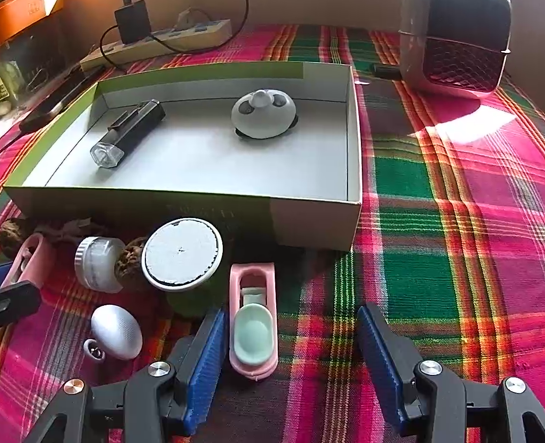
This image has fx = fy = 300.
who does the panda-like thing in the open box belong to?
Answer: I can't tell who owns it from a photo.
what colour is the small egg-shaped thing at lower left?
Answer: It's a silvery white.
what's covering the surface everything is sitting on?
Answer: It's covered with a woven plaid cloth in pink, green and other colours.
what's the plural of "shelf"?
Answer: Shelves
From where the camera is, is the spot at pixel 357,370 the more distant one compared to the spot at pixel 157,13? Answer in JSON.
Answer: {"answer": false}
